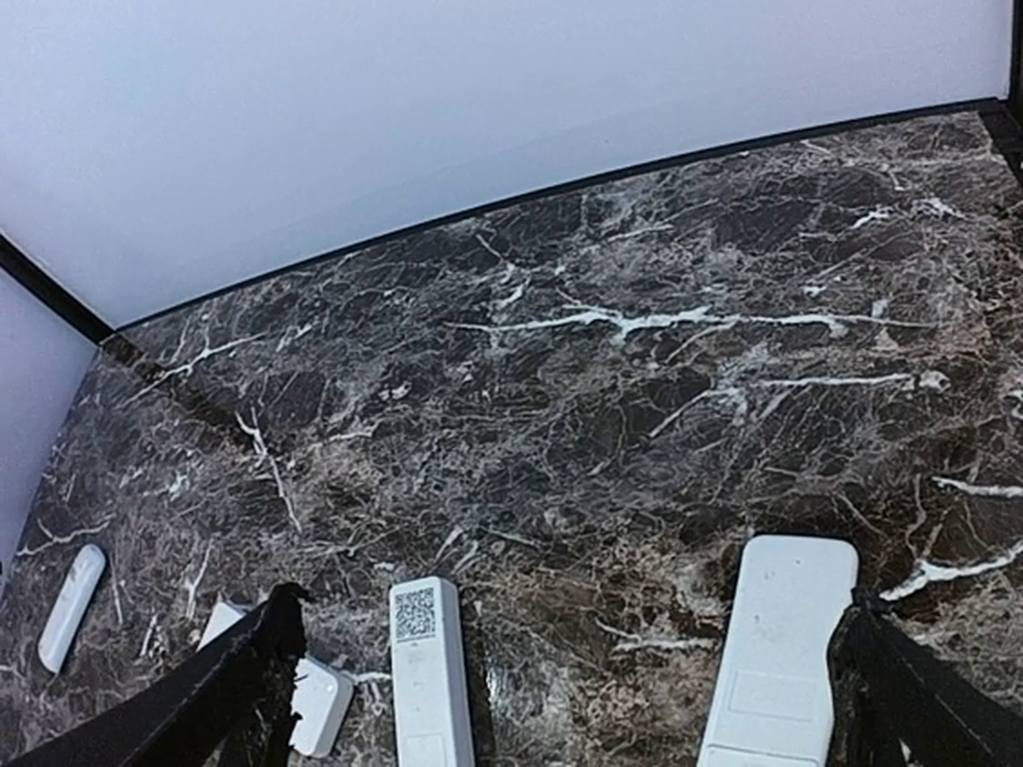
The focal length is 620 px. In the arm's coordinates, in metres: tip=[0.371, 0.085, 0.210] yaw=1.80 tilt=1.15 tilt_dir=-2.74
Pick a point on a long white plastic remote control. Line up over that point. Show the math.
Long white plastic remote control: pixel (771, 713)
Spot straight below the gripper: (728, 703)
Offset right in the picture ≈ 0.019 m
Offset up in the picture ≈ -0.007 m
Picture right, in the arm's axes = (cos(yaw), sin(yaw)) = (cos(1.80), sin(1.80)) = (-0.227, 0.974)
Picture up, in the arm's axes = (-sin(yaw), cos(yaw)) = (-0.974, -0.227)
Move = offset right × picture right + offset up × picture up = 0.019 × (-0.227, 0.974) + (-0.007) × (-0.974, -0.227) = (0.003, 0.020) m
Target = tip + move = (0.371, 0.085) + (0.003, 0.020) = (0.374, 0.105) m
Distance to move = √(0.003² + 0.020²) = 0.02022 m
Lined up before the move (within 0.02 m)? 0.02022 ≥ 0.02, so no
